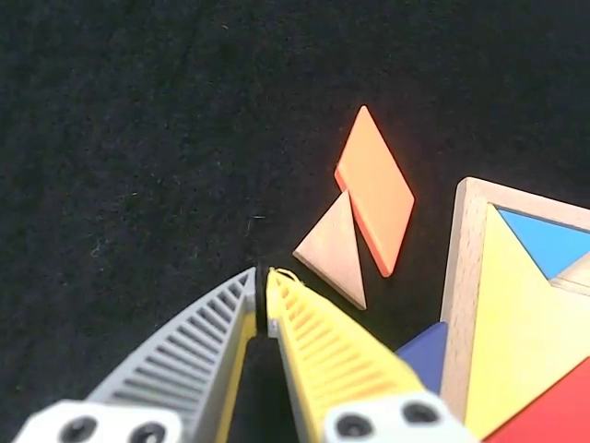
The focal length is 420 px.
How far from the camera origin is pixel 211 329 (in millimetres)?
104

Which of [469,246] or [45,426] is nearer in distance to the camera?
[45,426]

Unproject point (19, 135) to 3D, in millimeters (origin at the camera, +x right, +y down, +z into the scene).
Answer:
(-108, -33, 171)

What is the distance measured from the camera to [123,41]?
0.190m

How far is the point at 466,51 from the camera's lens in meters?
0.210

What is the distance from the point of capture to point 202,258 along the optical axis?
0.163 metres

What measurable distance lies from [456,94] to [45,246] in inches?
7.50

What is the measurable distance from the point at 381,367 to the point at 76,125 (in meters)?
0.154

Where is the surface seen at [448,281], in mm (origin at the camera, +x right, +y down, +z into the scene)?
(65, 26, 169)

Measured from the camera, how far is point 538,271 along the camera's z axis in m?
0.171

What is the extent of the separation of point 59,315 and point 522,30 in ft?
0.828

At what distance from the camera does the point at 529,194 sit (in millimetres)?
180

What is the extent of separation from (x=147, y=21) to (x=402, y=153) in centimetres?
13.2

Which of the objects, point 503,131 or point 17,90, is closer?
point 17,90

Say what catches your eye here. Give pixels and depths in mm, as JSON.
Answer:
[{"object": "orange parallelogram", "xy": [375, 189], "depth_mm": 174}, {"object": "red triangle", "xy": [553, 410], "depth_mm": 152}, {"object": "tray", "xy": [458, 268], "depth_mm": 167}, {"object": "pale wooden triangle", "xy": [334, 254], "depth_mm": 162}, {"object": "yellow triangle", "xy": [516, 315], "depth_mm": 163}, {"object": "blue triangle", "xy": [553, 242], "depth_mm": 176}]

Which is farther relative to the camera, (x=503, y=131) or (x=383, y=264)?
(x=503, y=131)

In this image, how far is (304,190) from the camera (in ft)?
0.582

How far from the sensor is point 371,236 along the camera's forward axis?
16.7cm
